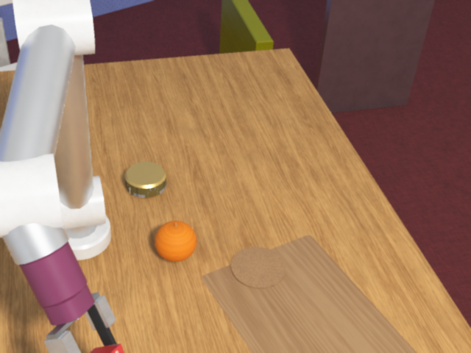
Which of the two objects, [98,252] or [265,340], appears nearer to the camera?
[265,340]

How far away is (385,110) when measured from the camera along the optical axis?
123.72 inches

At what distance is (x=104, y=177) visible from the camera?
1397 millimetres

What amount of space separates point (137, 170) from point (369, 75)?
188.4 centimetres

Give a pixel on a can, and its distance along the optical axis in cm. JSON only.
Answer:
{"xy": [145, 179], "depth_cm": 134.5}

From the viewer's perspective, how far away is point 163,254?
119.4 cm

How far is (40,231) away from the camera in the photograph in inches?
29.28

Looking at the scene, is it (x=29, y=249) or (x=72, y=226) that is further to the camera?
(x=72, y=226)

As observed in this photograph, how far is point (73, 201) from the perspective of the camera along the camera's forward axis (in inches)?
44.77

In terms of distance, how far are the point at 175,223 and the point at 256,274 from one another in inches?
6.85

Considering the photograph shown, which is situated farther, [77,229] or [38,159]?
[77,229]

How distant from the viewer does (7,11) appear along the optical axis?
3353 millimetres

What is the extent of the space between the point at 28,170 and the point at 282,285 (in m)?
0.594

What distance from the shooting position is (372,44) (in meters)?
2.904

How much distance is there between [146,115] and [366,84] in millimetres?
1686

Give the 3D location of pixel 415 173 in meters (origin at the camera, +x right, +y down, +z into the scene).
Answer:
(0.755, -0.014, 2.789)

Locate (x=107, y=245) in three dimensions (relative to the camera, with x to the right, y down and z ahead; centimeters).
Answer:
(-23.9, 12.8, 123.7)

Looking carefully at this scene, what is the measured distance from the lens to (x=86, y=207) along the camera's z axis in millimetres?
1160
